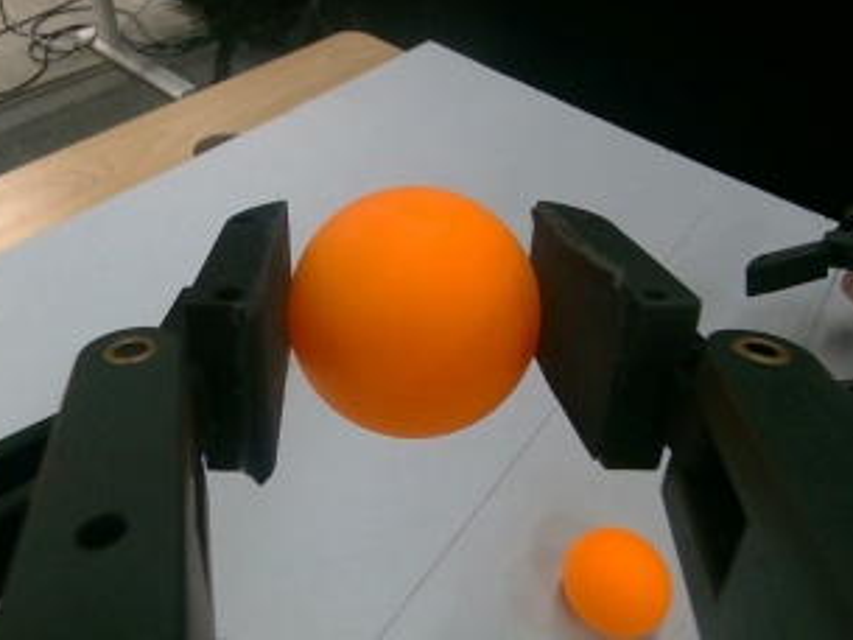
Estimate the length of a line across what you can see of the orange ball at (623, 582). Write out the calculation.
True size ≈ 3.9 cm
Opposite edges: (563, 582), (669, 582)
Apparent size = 669 − 563 = 106 px
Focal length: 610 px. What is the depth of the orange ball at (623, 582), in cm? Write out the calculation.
Distance from the camera = focal length × true size ÷ apparent size = 610 × 3.9 ÷ 106 = 22.4 cm
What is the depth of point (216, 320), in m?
0.079
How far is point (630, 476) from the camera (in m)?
0.297
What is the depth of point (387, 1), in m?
1.523
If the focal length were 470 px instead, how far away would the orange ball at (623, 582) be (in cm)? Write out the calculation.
Distance from the camera = focal length × true size ÷ apparent size = 470 × 3.9 ÷ 106 = 17.3 cm
